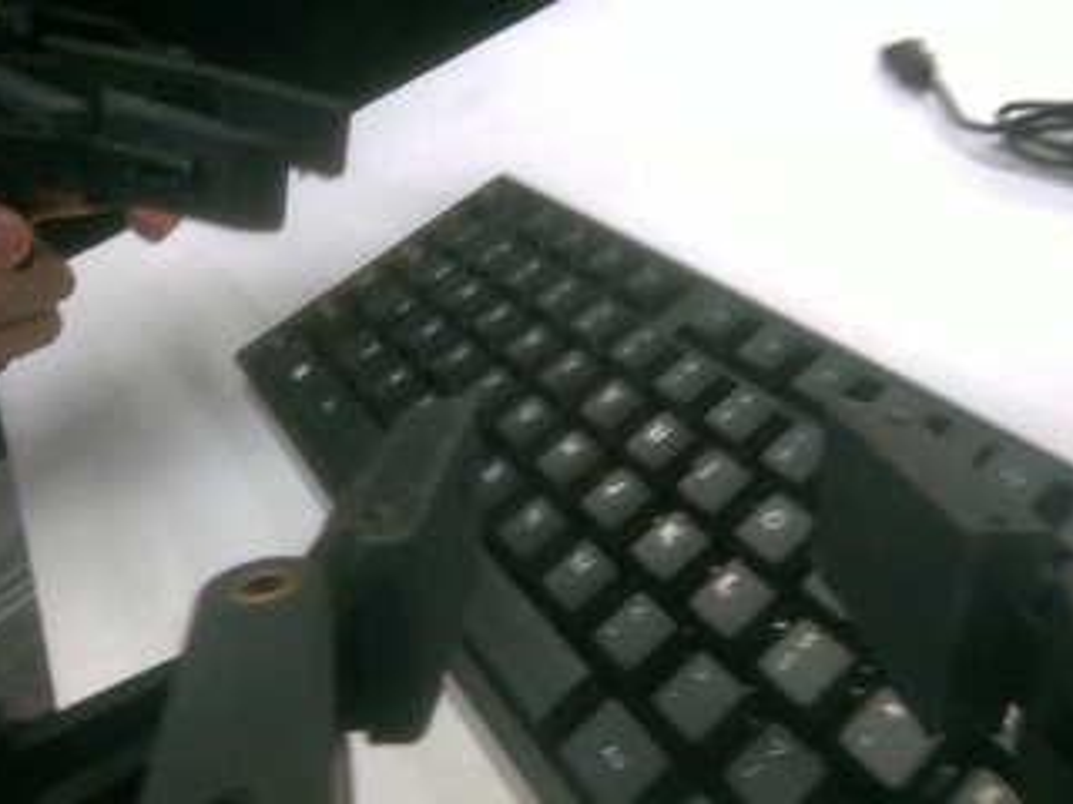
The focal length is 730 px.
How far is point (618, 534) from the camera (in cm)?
17.0
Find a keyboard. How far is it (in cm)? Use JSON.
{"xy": [668, 675], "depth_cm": 14.6}
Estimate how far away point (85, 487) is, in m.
0.257
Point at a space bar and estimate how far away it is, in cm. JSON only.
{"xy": [538, 668], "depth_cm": 15.4}
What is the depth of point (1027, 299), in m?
0.215
